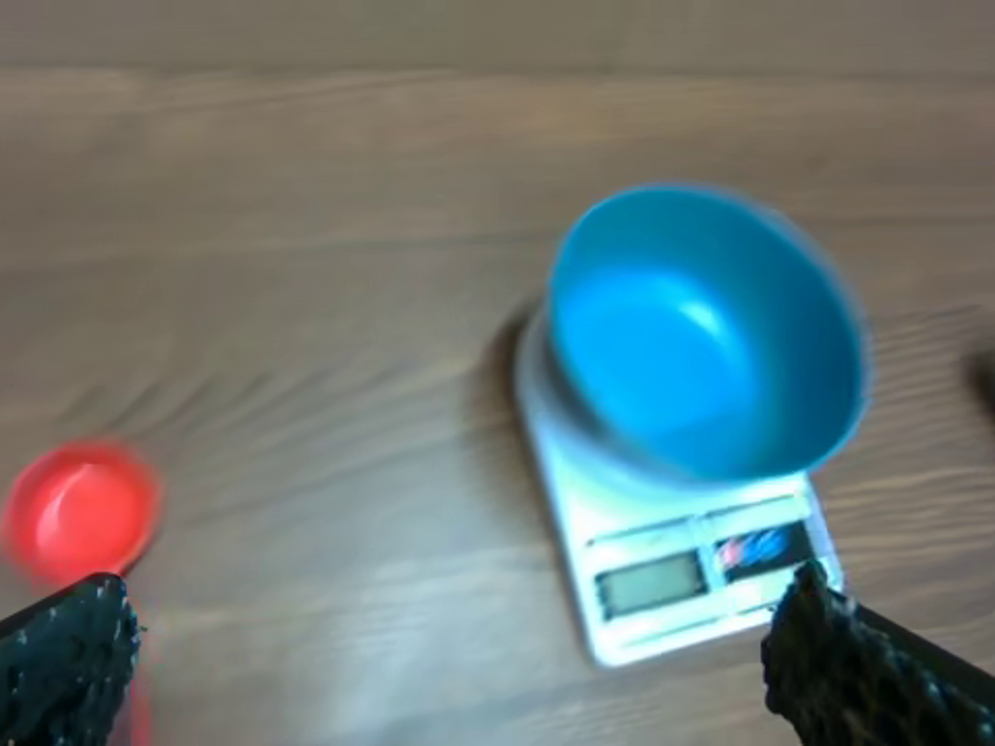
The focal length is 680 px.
How far ahead of the fingertips is the orange-red plastic scoop, measured along the gripper's pointing direction? Round it. Tell me briefly.
The approach depth from the fingertips to the orange-red plastic scoop is about 19 cm.
For alignment with the orange-red plastic scoop, would you move the gripper left or right? Tell me briefly.
Relative to my fingers, the orange-red plastic scoop is on my left.
